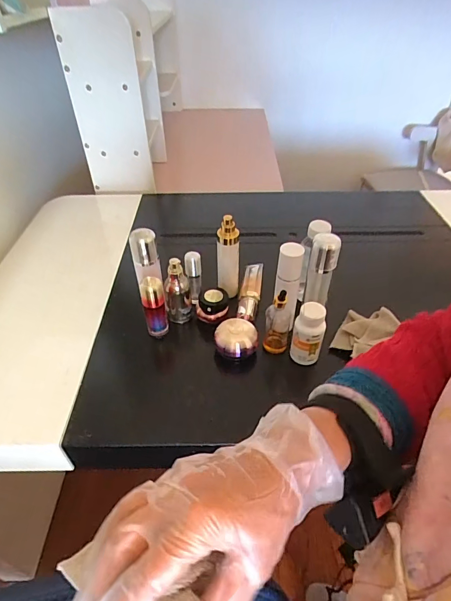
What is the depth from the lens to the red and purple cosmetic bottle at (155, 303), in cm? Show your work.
Edges: (149, 276), (158, 338)
Physical size parallel to the image plane: about 11.2 cm
Size in pixels = sqrt((158 - 149)^2 + (338 - 276)^2) = 63 px
Focal length: about 370 px
Depth = focal length * physical size / size in pixels = 370 * 11.2 / 63 = 65.8 cm
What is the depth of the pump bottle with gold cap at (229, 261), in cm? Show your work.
Edges: (230, 214), (228, 297)
Physical size parallel to the image plane: about 16.4 cm
Size in pixels = sqrt((230 - 228)^2 + (297 - 214)^2) = 83 px
Depth = focal length * physical size / size in pixels = 370 * 16.4 / 83 = 73.1 cm
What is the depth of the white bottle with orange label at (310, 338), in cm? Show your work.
Edges: (315, 302), (300, 365)
Physical size parallel to the image plane: about 11.0 cm
Size in pixels = sqrt((315 - 300)^2 + (365 - 302)^2) = 65 px
Depth = focal length * physical size / size in pixels = 370 * 11.0 / 65 = 62.6 cm
